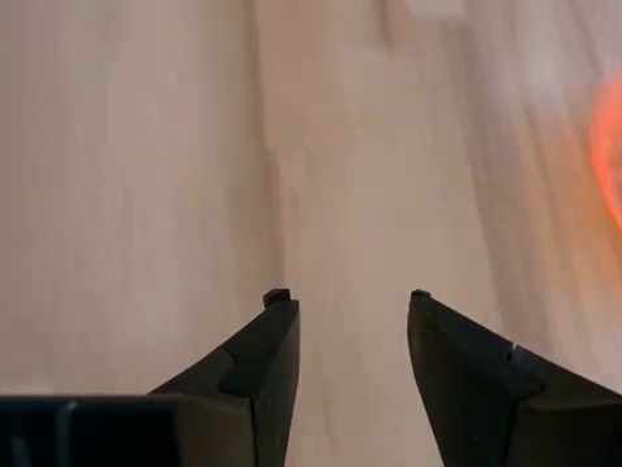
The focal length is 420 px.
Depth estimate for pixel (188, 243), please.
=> Maybe 190 millimeters.
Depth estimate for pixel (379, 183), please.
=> Maybe 219 millimeters.
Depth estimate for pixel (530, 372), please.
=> Maybe 64 millimeters.
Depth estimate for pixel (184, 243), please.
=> Maybe 190 millimeters.
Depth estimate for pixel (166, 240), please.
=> Maybe 188 millimeters.
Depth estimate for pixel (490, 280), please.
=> Maybe 221 millimeters.
